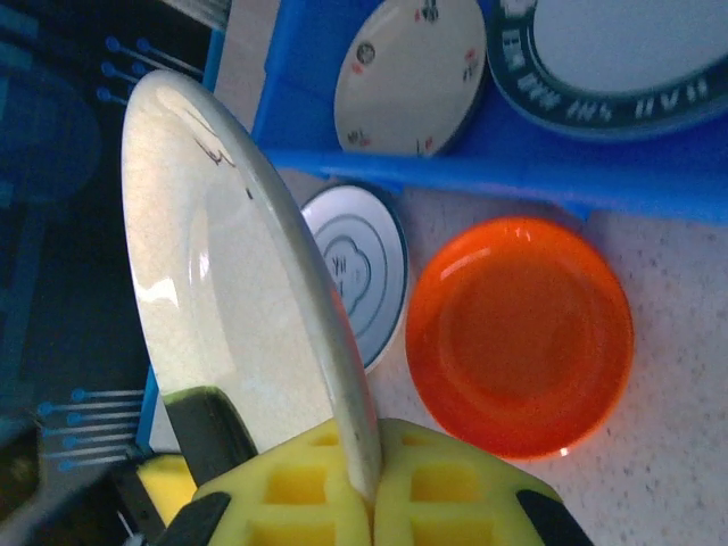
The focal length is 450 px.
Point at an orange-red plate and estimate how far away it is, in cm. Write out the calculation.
Position in the image: (518, 336)
Opposite edges: (519, 217), (519, 460)
Size in pixels = 460 - 217 = 243 px
Actual size ≈ 14.6 cm
Depth = focal length × actual size / size in pixels = 450 × 14.6 / 243 = 27.0 cm
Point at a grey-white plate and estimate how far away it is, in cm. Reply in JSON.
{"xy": [358, 273], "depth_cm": 39.5}
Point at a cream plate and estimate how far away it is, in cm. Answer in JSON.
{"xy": [228, 296], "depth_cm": 15.5}
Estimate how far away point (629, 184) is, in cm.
16.4
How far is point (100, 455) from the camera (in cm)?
70.5
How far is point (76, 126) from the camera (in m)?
0.623
